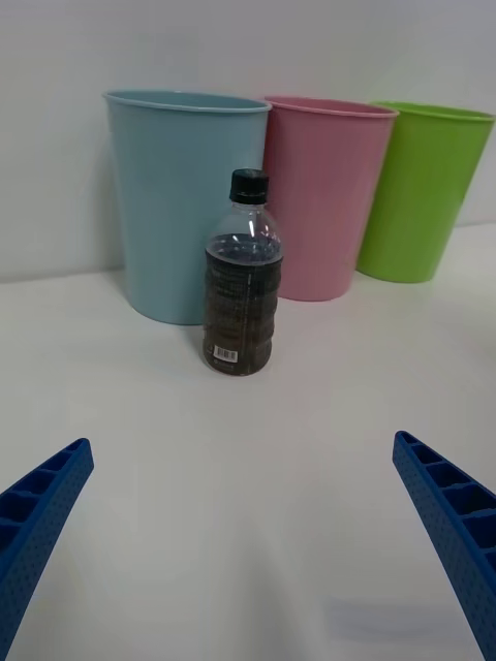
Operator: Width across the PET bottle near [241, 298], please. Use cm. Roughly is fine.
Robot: 6
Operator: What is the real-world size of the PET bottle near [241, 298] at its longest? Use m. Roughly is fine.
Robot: 0.19
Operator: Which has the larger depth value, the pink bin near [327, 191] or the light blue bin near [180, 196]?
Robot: pink bin
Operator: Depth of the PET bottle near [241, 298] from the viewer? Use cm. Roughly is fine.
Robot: 35
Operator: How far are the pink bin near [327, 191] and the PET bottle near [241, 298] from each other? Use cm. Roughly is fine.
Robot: 19
